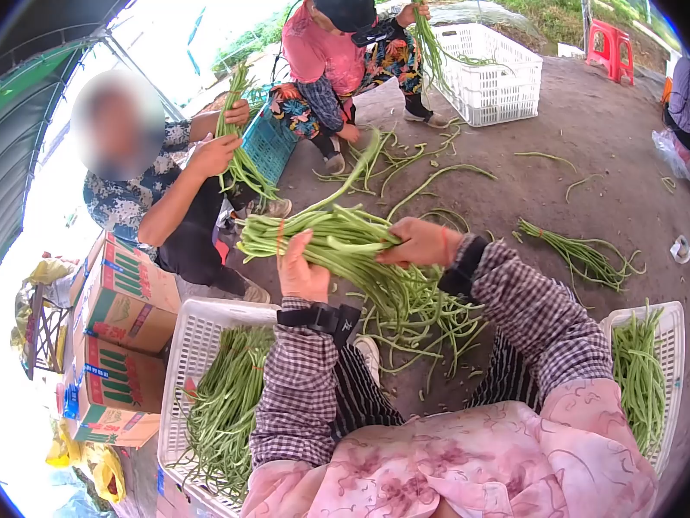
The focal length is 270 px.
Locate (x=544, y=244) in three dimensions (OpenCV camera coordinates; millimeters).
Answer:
(633, -48, 665)

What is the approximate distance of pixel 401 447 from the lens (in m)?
0.251

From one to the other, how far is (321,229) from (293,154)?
3.370 ft

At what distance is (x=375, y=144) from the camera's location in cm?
109.4

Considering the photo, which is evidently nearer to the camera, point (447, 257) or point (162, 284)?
point (447, 257)

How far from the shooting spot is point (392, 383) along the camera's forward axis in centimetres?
69.1

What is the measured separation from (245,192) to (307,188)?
10.83 inches

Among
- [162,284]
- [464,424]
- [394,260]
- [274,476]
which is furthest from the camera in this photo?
[162,284]

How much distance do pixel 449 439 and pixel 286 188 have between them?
1166mm

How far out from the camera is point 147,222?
0.553 metres

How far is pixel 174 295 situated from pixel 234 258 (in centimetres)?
40.1

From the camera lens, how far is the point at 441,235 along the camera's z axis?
31.9cm

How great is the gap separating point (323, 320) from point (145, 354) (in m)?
1.244

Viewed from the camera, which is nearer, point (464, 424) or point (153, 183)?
point (464, 424)

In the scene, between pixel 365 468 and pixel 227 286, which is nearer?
pixel 365 468

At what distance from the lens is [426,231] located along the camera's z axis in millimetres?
329

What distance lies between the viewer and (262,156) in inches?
43.91

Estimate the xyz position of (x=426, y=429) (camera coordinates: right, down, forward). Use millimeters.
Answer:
(110, 225, 286)

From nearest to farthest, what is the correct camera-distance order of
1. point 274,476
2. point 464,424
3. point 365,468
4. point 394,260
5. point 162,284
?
1. point 274,476
2. point 365,468
3. point 464,424
4. point 394,260
5. point 162,284

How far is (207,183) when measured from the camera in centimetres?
80.6

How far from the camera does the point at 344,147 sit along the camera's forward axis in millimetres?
1115

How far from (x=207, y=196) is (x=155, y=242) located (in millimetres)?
286

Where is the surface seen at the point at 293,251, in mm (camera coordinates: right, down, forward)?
(-67, -9, 341)
